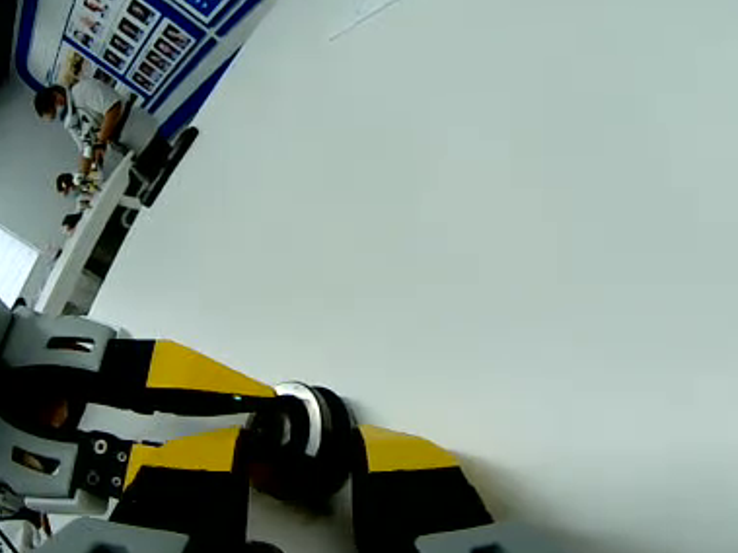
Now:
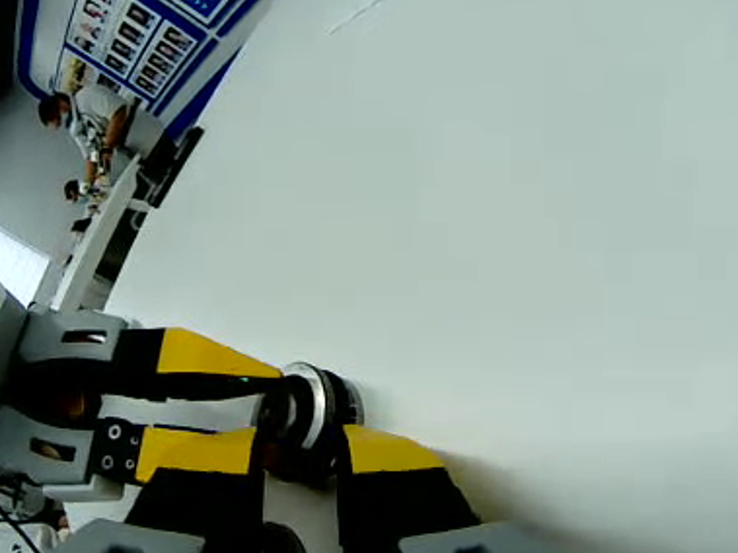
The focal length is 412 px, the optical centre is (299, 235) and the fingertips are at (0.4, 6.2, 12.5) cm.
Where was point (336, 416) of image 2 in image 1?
[333, 433]
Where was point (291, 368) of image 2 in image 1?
[285, 388]
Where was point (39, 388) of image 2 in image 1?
[22, 394]
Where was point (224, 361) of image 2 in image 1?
[216, 377]
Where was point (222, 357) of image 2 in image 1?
[214, 373]
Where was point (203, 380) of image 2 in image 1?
[193, 396]
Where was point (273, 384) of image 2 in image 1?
[266, 403]
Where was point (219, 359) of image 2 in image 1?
[210, 375]
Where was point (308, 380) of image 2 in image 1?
[303, 400]
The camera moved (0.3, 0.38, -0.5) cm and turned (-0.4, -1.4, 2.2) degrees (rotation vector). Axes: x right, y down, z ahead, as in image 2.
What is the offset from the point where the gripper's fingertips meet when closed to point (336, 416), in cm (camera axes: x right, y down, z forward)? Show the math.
Match in image 1: (333, 433)
Lens distortion: too large to triangulate
Depth by eye: about 12.3 cm
Right of the camera: about 1.2 cm
Down from the camera: about 5.8 cm
Offset = (right, down, depth) - fingertips = (1.2, 5.8, 12.3) - (0.4, 6.2, 12.5) = (0.8, -0.4, -0.2) cm
Between the fingers? yes
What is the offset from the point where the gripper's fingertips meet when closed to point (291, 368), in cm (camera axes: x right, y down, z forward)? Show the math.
Match in image 1: (285, 388)
Lens distortion: small
With the camera's turn undone = (285, 388) rotated by (0.4, 1.4, -2.2) degrees = (301, 385)
Shift in y = 385 - 368 = 17 px
Pixels from centre = 385 - 235 = 150 px
Depth = (focal length * move down - pixels from centre * move ahead) / shift = (412 * 0.38 - 150 * (-0.5)) / 17 = (156.56 - (-75)) / 17 = 231.56 / 17 = 13.6 cm
Right of the camera: about -0.3 cm
Down from the camera: about 4.6 cm
Offset = (right, down, depth) - fingertips = (-0.3, 4.6, 13.6) - (0.4, 6.2, 12.5) = (-0.7, -1.6, 1.1) cm
Between the fingers? maybe
